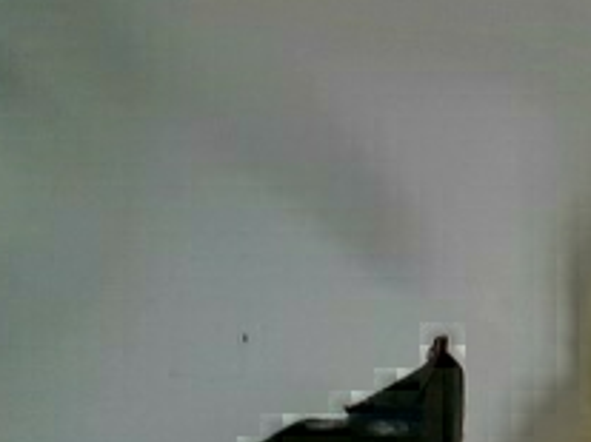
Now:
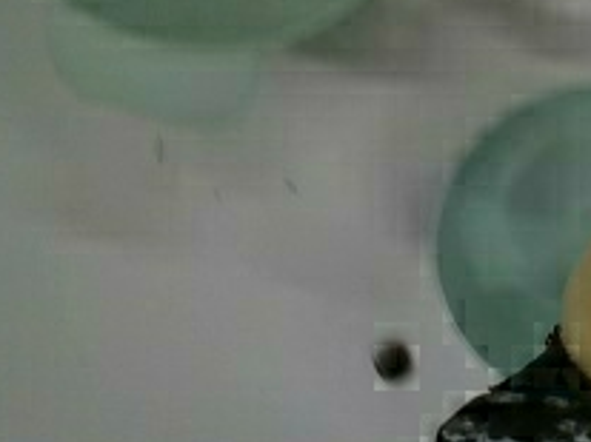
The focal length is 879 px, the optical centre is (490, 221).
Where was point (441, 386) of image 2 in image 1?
out of view
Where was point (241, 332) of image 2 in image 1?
out of view
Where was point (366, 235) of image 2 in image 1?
out of view
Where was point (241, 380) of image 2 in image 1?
out of view
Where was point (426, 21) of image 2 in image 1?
out of view
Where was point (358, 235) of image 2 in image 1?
out of view
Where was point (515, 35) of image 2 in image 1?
out of view
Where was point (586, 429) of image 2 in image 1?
on the gripper
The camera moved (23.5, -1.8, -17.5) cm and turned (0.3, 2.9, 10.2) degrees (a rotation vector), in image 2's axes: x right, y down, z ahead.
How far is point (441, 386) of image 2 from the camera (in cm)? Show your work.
Same point in image 1: out of view, so can't triangulate
Estimated depth ≈ 37.2 cm
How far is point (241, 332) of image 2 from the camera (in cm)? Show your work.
Same point in image 1: out of view, so can't triangulate
Estimated depth ≈ 37.1 cm
